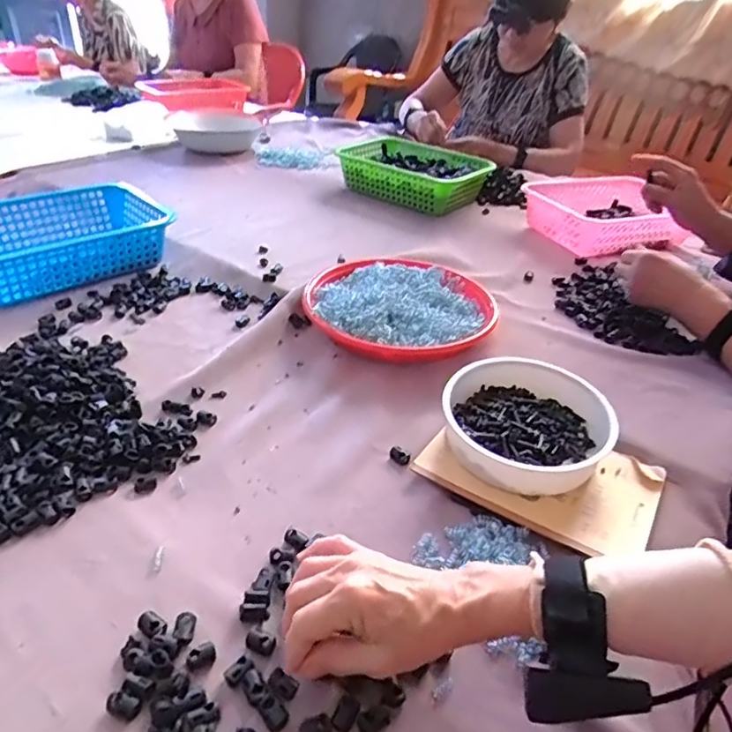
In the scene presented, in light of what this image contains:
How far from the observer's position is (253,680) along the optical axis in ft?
1.208

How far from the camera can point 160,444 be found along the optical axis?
1.759 ft

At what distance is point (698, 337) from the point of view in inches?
29.62

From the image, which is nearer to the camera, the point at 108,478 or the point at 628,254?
the point at 108,478

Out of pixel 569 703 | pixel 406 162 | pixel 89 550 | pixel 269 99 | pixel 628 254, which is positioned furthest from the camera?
pixel 269 99

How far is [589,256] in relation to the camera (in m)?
1.032

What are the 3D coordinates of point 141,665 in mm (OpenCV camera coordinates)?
(-149, 199, 370)

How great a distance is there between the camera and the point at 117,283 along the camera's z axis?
0.810 m

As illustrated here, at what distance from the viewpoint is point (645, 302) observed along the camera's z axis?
764 mm

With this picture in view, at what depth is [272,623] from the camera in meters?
0.407

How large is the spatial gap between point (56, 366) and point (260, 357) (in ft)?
0.727

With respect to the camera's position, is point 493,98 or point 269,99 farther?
point 269,99

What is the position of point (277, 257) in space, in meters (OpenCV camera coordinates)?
(-0.141, -0.171, 0.883)

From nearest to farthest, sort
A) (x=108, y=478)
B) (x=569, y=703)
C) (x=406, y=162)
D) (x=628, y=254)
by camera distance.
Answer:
1. (x=569, y=703)
2. (x=108, y=478)
3. (x=628, y=254)
4. (x=406, y=162)

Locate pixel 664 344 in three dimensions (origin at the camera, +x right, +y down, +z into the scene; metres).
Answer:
(0.400, -0.029, 0.745)

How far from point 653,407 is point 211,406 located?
501 millimetres

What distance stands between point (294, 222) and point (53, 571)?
28.71 inches

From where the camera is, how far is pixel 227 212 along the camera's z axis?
1.047m

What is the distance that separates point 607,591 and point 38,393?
54.3cm

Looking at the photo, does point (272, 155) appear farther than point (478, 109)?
No

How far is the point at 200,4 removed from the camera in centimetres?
186.6

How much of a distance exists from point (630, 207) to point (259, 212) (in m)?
0.763

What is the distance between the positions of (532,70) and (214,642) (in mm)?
1519
